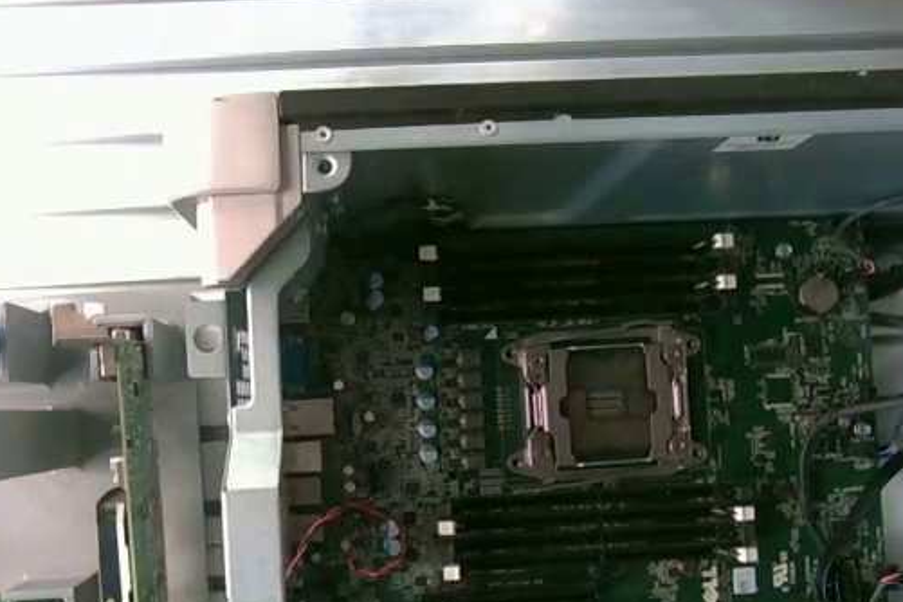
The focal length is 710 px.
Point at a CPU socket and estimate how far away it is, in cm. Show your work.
Pixel: (606, 390)
Edge pixels: (524, 408), (688, 399)
Span in pixels = √((688 - 524)² + (408 - 399)²) = 164 px
Real span ≈ 8.3 cm
Distance from the camera = focal length × real span / span in pixels = 710 × 8.3 / 164 = 35.9 cm
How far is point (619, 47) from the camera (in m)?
0.386
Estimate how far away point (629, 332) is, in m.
0.360
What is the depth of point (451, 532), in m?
0.340
